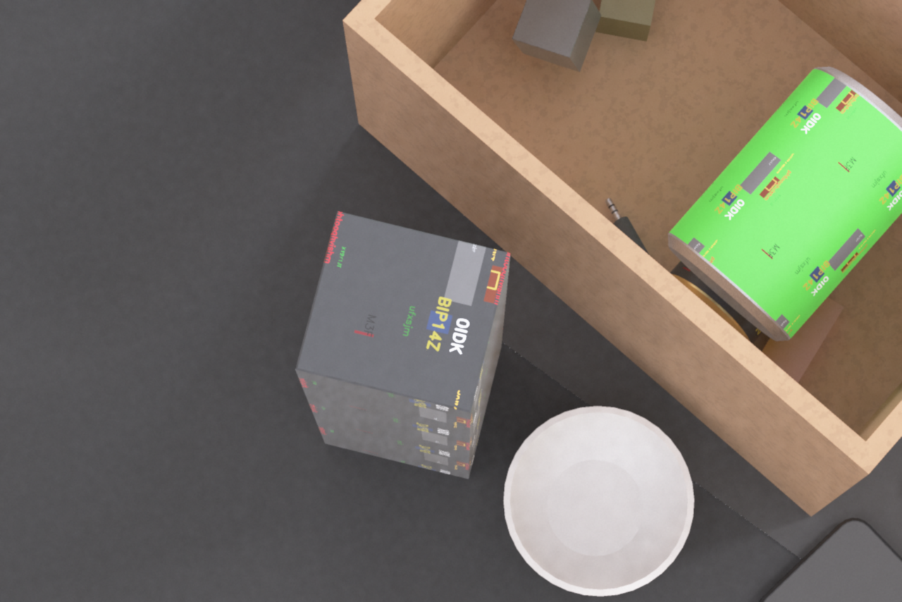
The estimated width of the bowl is 0.091 metres.
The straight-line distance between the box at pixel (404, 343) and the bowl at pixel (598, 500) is 0.240 metres.
